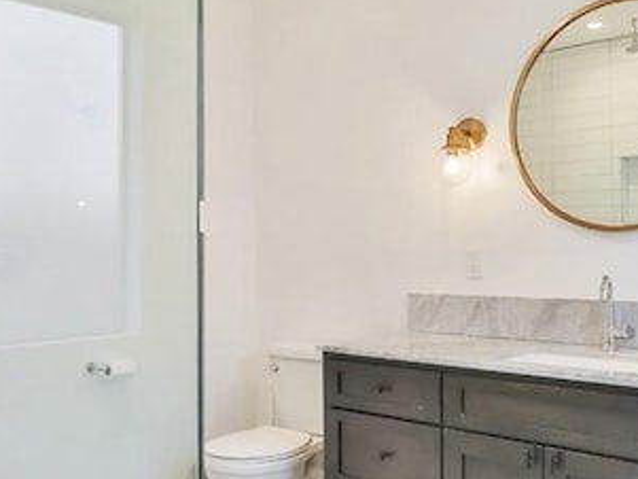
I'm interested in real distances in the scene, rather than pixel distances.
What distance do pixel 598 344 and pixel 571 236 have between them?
382mm

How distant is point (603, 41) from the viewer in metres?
2.51

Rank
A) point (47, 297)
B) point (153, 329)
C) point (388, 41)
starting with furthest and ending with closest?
point (388, 41), point (47, 297), point (153, 329)

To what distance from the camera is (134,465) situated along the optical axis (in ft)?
6.64

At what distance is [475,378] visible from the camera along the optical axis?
2134mm

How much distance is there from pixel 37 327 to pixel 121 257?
15.3 inches

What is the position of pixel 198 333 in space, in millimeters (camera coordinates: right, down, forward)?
(-238, 189, 1502)

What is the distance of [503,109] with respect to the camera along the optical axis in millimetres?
2754

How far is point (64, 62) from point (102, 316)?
31.6 inches

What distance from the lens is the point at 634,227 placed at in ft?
7.81

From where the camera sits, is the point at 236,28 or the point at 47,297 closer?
the point at 47,297

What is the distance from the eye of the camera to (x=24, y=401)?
223cm

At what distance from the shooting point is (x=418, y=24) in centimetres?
303

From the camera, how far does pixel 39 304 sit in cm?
226

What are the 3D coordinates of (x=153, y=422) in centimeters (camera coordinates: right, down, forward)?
(-43, 48, 196)

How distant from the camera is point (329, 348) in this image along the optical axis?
2.51 m

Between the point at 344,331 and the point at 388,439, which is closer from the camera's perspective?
the point at 388,439

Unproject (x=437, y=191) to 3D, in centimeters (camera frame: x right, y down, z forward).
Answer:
(46, -18, 293)

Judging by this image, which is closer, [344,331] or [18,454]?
[18,454]

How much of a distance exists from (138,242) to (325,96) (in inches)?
61.6

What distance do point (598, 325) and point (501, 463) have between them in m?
0.65

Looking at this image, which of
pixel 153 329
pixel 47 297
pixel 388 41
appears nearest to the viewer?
pixel 153 329

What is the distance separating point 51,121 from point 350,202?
1287 mm
